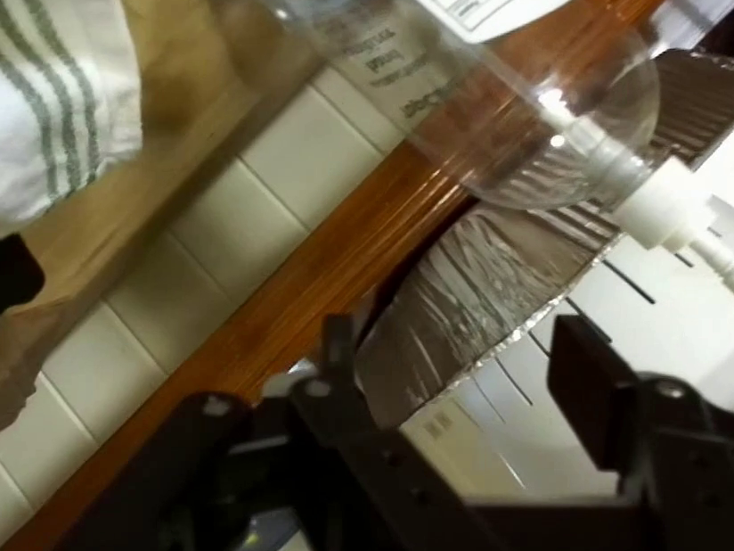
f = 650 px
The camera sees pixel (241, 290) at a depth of 0.53 meters.
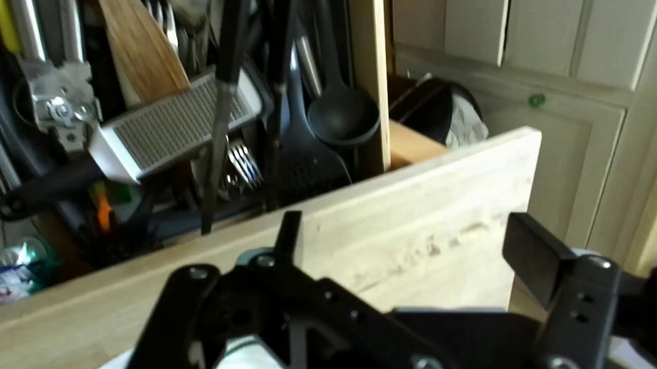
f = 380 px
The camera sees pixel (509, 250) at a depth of 0.15 meters.
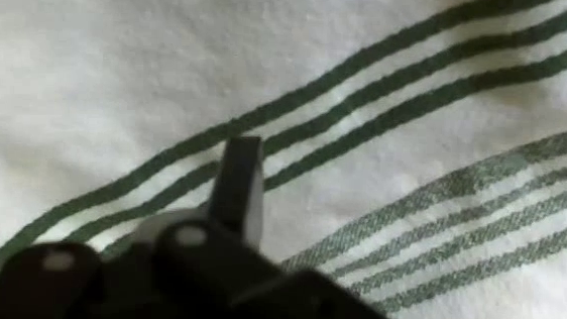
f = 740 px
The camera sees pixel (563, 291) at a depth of 0.28 meters.
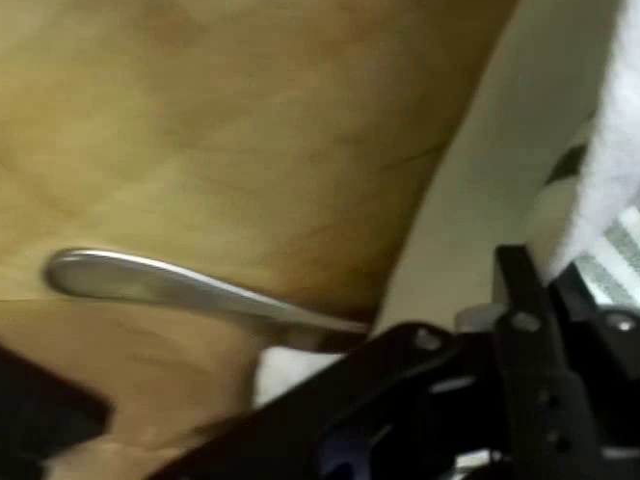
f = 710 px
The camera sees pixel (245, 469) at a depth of 0.09 meters.
